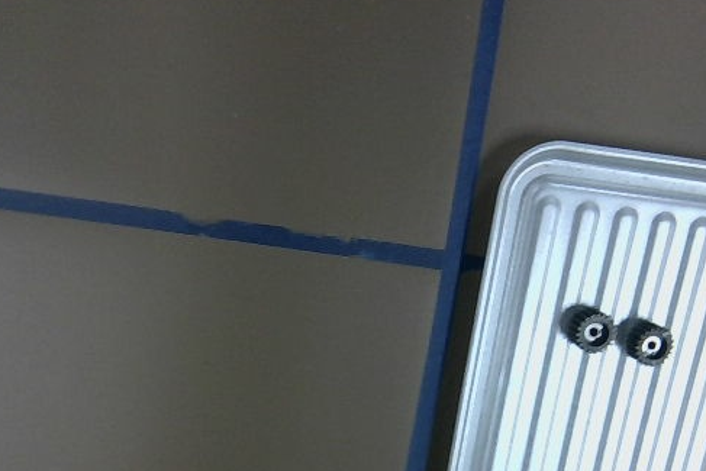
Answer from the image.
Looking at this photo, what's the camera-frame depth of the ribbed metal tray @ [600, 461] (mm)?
Depth: 363 millimeters.
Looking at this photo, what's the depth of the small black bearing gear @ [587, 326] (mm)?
Depth: 335 millimeters.
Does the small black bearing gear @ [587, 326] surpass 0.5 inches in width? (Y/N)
Y
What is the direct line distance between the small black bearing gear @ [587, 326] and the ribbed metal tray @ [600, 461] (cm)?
roughly 7.9 centimeters
